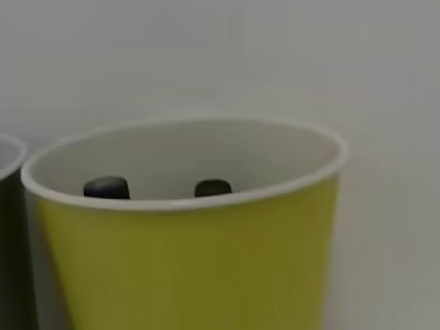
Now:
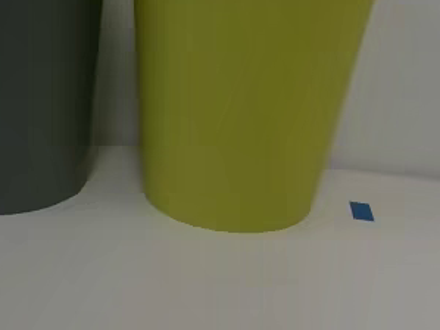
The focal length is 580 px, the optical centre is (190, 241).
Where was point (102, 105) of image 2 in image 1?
[66, 317]
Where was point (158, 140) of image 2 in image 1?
out of view
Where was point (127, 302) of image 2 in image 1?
out of view
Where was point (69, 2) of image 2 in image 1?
out of view
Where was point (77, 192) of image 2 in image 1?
out of view
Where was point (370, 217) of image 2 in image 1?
out of view
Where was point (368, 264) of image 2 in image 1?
out of view
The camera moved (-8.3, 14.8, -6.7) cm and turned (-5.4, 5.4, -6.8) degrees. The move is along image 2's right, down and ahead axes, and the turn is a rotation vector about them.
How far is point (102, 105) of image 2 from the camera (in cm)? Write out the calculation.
In image 1: (66, 317)
Lens distortion: small
Without the rotation = (66, 317) rotated by (5.4, -5.4, 6.8) degrees = (4, 244)
Shift in y = 244 - 105 = 139 px
Pixels from centre = 244 - 241 = 3 px
Depth = (focal length * move down - pixels from centre * move ahead) / shift = (580 * 14.8 - 3 * (-6.7)) / 139 = (8584 - (-20.1)) / 139 = 8604.1 / 139 = 61.9 cm
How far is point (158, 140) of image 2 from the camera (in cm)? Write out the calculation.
In image 1: out of view, so can't triangulate
Estimated depth: about 46.8 cm
